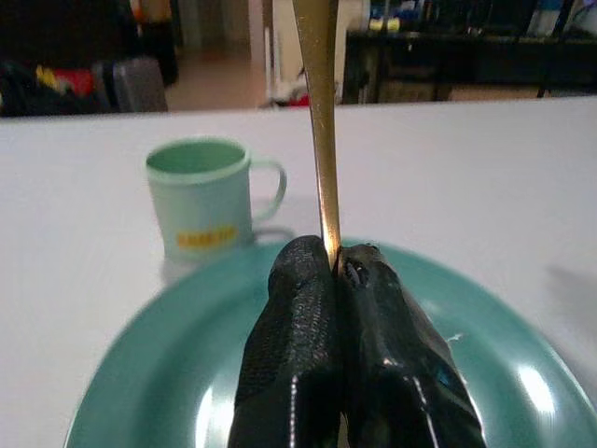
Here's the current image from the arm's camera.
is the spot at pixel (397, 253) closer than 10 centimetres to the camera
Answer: no
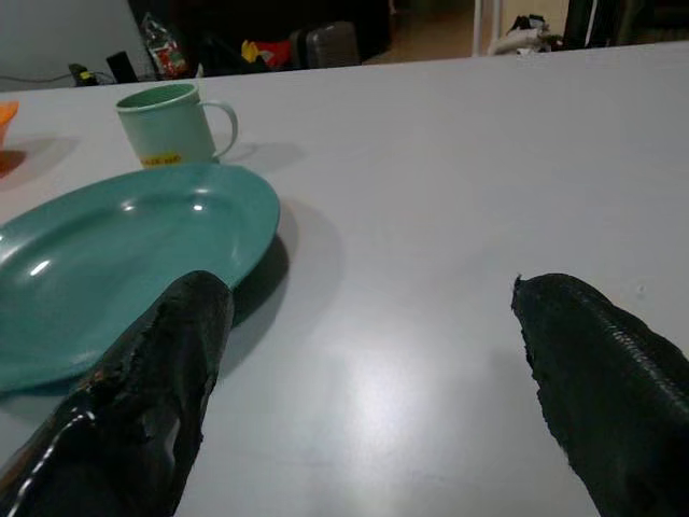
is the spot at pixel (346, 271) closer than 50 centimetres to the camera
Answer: yes
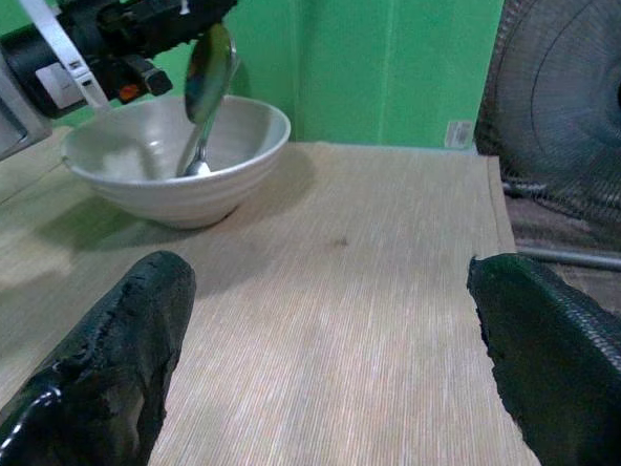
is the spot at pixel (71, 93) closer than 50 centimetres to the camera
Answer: yes
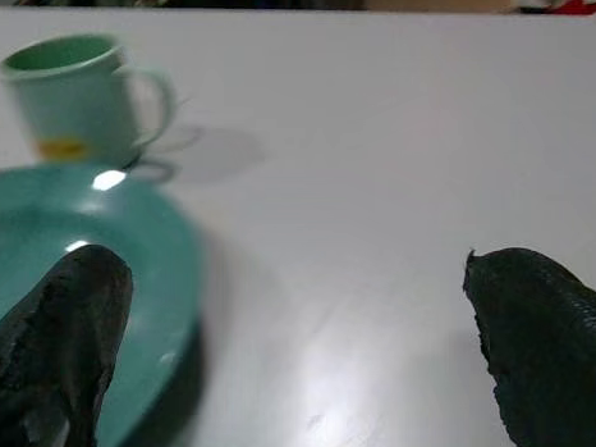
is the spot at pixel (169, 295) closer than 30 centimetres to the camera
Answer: yes
